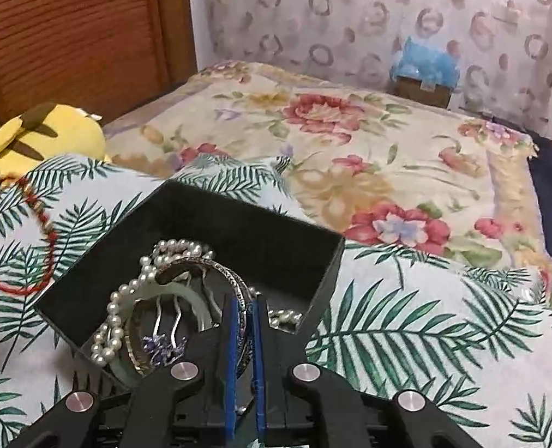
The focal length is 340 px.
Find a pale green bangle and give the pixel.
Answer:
(159, 291)

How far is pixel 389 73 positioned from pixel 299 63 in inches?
21.87

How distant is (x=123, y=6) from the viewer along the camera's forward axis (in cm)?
88.0

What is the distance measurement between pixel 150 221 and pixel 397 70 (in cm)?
181.0

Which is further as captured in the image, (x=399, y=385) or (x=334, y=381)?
(x=399, y=385)

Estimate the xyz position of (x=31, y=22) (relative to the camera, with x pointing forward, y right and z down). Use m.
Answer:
(0.605, -0.645, -0.554)

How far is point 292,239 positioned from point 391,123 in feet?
3.12

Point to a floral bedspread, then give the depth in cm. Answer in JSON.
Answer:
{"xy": [355, 161], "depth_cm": 83.8}

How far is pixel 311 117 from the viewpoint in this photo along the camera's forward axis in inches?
40.59

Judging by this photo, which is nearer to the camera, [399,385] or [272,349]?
[272,349]

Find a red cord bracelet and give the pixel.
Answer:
[28, 237]

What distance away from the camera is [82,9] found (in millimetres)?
742

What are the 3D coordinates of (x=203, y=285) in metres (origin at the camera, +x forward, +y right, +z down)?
(0.196, -0.043, 0.037)

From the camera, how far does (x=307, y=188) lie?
28.91 inches

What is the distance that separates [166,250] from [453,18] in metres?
1.92

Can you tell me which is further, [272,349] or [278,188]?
[278,188]

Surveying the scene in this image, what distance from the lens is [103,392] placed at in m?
0.16

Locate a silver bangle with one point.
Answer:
(233, 278)

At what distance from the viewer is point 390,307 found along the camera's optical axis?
209 millimetres

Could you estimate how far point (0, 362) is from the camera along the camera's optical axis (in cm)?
16.6

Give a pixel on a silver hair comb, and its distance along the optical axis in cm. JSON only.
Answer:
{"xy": [165, 340], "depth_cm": 18.2}

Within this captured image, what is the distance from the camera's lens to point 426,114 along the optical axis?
106.0cm

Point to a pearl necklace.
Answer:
(116, 320)
